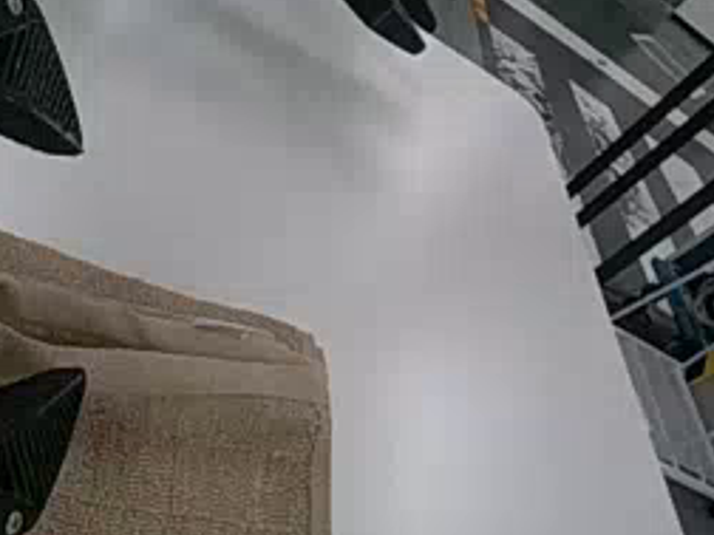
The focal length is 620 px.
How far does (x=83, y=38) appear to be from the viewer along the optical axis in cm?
39.7

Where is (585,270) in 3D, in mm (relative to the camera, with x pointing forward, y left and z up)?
(618, -220, -2)

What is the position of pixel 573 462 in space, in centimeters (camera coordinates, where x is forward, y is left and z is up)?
(42.0, -14.2, -12.9)

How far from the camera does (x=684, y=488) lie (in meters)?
2.021

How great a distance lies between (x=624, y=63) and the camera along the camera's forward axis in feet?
18.589

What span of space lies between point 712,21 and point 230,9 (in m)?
7.616

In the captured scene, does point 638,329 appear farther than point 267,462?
Yes

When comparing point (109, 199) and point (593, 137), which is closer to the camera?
point (109, 199)

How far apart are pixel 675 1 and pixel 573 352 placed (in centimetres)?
739.4

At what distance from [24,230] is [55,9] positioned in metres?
0.200

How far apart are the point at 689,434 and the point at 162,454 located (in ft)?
7.308

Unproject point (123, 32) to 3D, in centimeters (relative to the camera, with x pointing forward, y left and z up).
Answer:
(42.5, 16.8, 16.9)

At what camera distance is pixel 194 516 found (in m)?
0.232

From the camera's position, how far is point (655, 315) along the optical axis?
2.650 meters

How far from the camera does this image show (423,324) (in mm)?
420

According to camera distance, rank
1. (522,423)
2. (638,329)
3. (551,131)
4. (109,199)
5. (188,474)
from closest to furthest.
(188,474)
(109,199)
(522,423)
(638,329)
(551,131)

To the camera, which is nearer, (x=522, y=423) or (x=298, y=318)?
(x=298, y=318)

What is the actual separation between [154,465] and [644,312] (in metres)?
2.688

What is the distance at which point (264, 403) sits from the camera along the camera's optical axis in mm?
259

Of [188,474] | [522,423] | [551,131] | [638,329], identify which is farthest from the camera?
[551,131]

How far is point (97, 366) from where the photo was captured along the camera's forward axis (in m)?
0.228

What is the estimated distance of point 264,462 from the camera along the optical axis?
25.6cm

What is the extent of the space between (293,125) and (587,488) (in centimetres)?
33.0
